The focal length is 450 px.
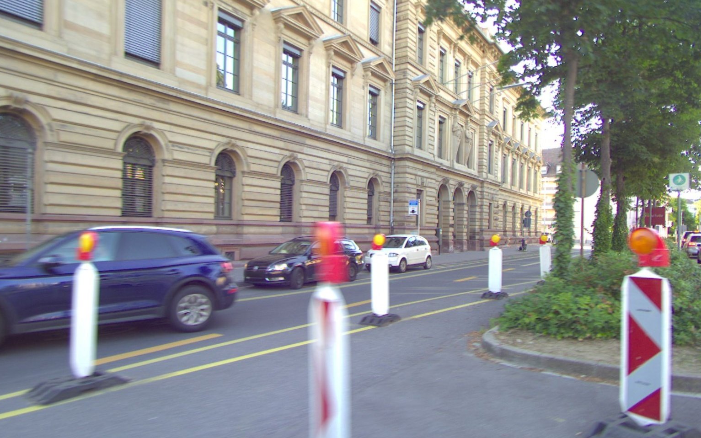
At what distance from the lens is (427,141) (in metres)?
29.3

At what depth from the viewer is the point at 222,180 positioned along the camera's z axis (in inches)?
693

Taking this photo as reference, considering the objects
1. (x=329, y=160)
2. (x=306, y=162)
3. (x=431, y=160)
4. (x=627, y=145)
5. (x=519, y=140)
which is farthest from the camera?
(x=519, y=140)

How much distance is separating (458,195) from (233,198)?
71.2 ft

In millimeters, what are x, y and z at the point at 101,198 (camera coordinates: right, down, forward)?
(-7159, -572, 12615)

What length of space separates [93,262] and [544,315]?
6267 millimetres

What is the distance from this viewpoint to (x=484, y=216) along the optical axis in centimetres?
3902

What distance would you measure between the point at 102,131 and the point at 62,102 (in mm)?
1208

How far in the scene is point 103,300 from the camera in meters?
6.24

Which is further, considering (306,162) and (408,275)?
(306,162)

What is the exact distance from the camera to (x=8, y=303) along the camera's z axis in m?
5.47

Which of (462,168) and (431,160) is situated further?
(462,168)

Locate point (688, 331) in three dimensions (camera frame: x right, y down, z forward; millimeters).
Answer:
(4228, 1358, 5828)

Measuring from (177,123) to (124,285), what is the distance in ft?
31.0

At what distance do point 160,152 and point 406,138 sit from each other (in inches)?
626

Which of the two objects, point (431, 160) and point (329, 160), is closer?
point (329, 160)

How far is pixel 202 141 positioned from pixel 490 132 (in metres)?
30.3

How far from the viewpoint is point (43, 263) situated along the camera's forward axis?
5.81 metres

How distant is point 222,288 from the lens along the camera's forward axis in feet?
24.5

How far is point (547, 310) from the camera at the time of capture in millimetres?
6274

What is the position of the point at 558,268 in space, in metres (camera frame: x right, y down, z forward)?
(3.30, 0.76, 7.31)

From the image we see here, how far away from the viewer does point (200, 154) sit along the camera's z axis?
1545 centimetres

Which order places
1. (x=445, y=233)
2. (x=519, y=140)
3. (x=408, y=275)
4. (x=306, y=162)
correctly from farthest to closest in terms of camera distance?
(x=519, y=140) > (x=445, y=233) > (x=306, y=162) > (x=408, y=275)
